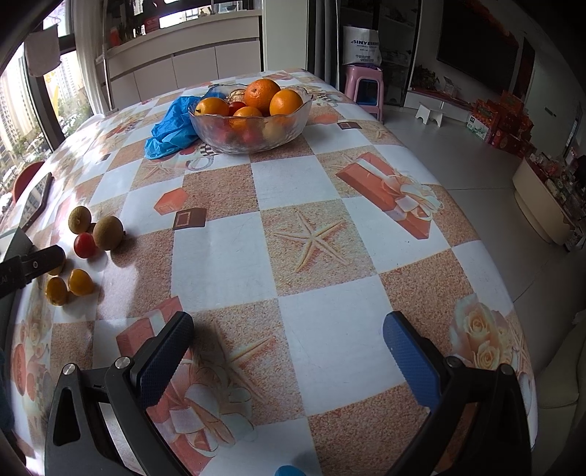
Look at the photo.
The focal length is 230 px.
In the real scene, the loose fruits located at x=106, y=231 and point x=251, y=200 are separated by 0.114 m, point to point.
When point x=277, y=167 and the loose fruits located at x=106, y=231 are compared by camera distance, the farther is point x=277, y=167.
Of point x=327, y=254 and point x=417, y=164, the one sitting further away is point x=417, y=164.
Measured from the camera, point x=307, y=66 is 1.073 m away.
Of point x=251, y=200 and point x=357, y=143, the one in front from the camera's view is point x=251, y=200.
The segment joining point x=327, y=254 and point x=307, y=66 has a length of 1.503 m.
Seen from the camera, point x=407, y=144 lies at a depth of 1.310 m.
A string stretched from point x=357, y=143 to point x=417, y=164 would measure 0.067 m.
